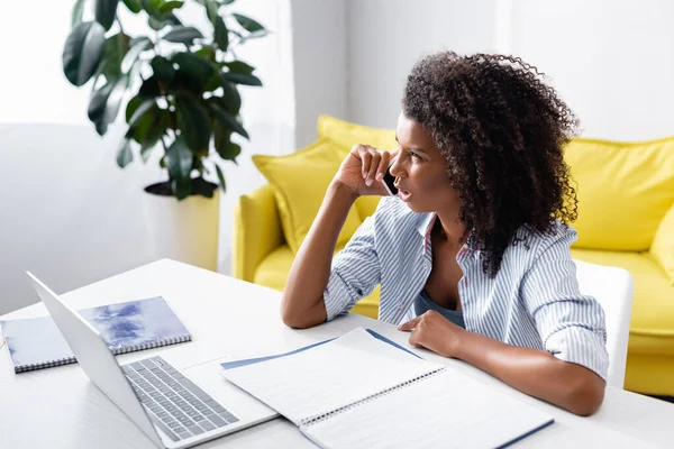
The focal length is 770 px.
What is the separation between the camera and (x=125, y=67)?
3051 mm

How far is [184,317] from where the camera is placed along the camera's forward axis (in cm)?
138

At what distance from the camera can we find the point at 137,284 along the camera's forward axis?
1.54 metres

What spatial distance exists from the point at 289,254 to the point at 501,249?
4.49ft

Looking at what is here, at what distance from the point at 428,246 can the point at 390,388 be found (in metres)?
0.43

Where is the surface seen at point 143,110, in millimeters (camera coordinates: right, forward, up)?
(-673, 2668, 396)

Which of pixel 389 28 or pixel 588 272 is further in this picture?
pixel 389 28

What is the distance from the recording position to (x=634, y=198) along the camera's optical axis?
2578 mm

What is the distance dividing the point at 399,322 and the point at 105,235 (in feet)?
6.45

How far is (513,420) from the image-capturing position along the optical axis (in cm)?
100

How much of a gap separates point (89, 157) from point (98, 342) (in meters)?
2.29

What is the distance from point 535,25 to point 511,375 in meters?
2.45

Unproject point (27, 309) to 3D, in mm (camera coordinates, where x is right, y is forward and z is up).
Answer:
(-577, 1433, -158)

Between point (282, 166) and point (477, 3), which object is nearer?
point (282, 166)

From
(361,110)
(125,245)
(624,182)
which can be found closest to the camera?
(624,182)

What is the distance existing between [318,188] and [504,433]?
174 centimetres

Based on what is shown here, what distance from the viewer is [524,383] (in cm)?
109

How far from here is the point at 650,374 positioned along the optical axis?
224 cm

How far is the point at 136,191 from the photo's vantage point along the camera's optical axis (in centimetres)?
323

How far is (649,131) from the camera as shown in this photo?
3.06m

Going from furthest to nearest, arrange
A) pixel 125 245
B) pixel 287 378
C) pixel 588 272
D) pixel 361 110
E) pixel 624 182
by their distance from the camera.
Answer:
pixel 361 110 → pixel 125 245 → pixel 624 182 → pixel 588 272 → pixel 287 378

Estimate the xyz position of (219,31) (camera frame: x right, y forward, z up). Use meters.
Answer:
(-0.42, 2.75, 0.69)

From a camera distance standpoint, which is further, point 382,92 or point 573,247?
point 382,92
